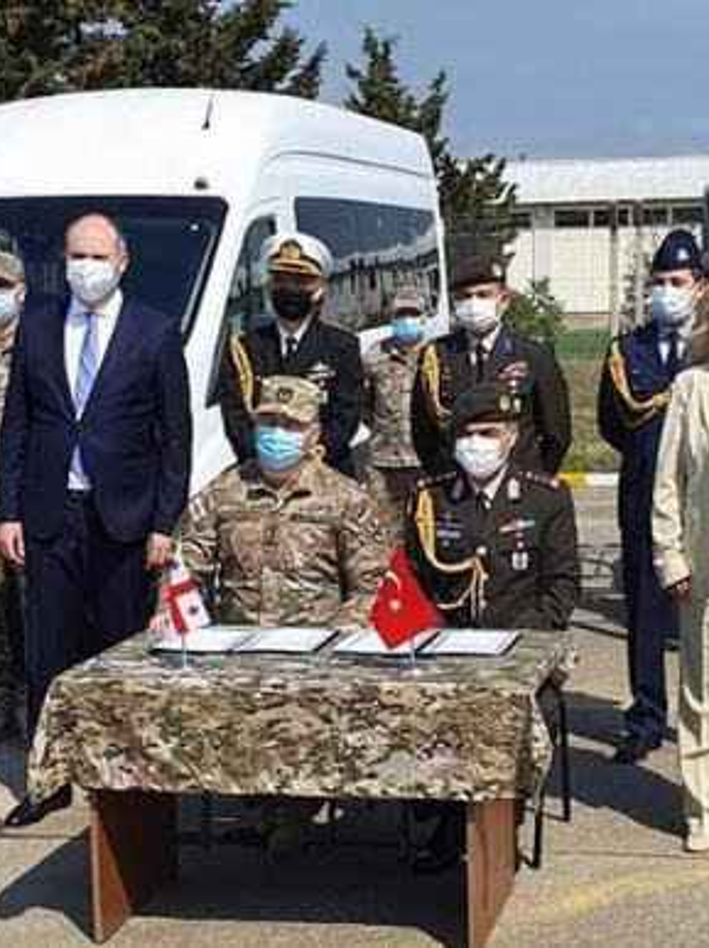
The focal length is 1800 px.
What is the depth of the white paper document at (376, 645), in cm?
501.6
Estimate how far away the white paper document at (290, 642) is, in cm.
511.7
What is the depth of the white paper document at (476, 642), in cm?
503.3
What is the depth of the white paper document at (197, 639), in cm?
512.9
